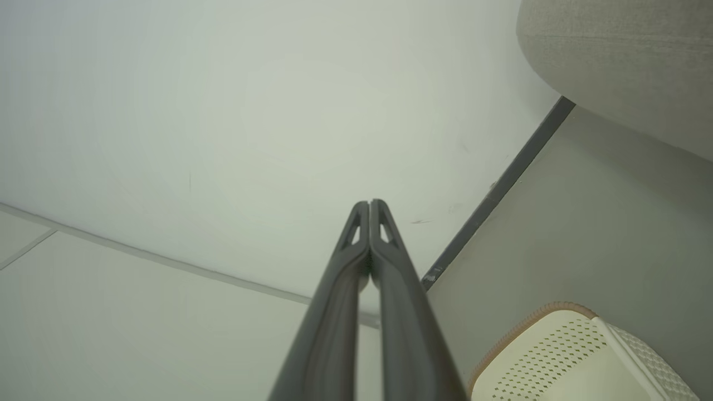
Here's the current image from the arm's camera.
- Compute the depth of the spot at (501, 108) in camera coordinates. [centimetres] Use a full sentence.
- From where the picture was taken, the spot at (501, 108) is about 67.5 cm away.
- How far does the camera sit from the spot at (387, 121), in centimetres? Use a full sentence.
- The distance between the lens and the spot at (387, 121) is 69.7 cm.
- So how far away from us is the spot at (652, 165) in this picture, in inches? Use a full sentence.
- From where the picture was taken, the spot at (652, 165) is about 18.8 in away.
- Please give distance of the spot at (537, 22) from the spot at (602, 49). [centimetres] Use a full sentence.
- The distance of the spot at (537, 22) from the spot at (602, 49) is about 13.1 cm.
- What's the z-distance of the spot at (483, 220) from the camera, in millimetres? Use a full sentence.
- Along the camera's viewing axis, the spot at (483, 220) is 868 mm out.
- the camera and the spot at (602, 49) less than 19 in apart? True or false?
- True.
